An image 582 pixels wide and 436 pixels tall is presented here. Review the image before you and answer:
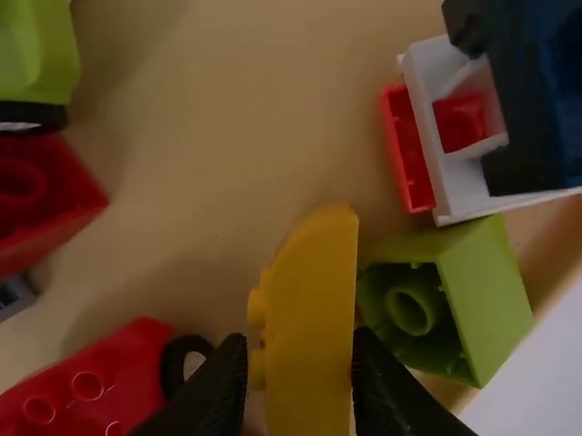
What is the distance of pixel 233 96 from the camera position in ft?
0.33

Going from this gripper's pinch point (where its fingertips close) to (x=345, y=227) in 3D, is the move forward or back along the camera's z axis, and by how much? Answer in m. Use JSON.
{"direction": "back", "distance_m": 0.028}

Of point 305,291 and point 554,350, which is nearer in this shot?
point 305,291

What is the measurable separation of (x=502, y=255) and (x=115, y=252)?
110mm

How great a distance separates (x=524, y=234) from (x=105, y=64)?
0.13 meters

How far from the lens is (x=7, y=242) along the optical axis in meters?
0.08

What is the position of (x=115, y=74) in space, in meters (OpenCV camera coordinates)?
(-0.054, -0.043, 0.103)

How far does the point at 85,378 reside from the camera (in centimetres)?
9.0

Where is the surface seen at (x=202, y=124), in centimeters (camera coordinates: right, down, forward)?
(-2.8, -2.8, 10.3)

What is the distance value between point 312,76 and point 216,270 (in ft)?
0.21

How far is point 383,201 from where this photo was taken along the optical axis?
0.10 metres

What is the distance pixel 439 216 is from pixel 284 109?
5.2 centimetres

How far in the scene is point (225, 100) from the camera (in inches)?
4.01

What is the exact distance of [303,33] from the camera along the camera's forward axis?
97mm

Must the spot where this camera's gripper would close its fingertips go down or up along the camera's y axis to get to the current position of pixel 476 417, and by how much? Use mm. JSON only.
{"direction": "down", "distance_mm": 28}

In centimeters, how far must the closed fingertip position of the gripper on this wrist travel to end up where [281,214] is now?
3.8

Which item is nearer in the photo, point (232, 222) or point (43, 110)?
point (43, 110)

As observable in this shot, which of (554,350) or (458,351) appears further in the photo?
(554,350)

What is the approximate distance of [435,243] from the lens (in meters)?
0.08

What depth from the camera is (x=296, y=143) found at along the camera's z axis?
102mm

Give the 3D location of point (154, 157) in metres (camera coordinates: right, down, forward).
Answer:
(-0.043, -0.019, 0.106)

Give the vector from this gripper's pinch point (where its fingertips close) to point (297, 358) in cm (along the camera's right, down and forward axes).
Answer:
(-0.1, -0.8, -2.7)

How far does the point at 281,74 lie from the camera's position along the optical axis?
0.327 ft

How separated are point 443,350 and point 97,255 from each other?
0.10 metres

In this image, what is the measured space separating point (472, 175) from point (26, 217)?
4.28 inches
